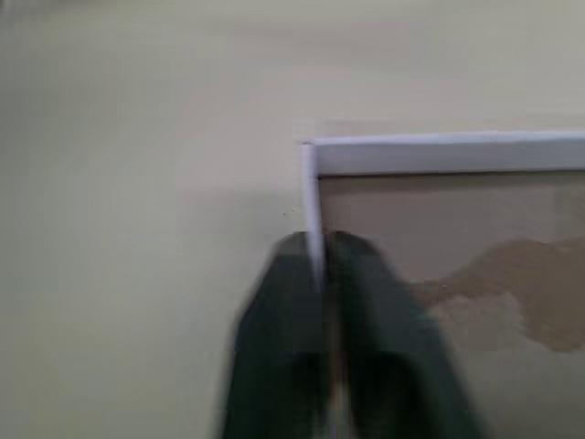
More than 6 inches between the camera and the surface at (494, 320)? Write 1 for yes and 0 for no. 0
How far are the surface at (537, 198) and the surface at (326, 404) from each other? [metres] Somewhere around 0.088 metres.
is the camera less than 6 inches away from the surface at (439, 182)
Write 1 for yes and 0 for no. 1
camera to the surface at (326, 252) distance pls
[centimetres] The camera is 8.6 centimetres from the surface at (326, 252).
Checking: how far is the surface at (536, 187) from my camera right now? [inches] I'd say 4.2 inches.
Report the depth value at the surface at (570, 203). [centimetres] 10.8 centimetres or so.
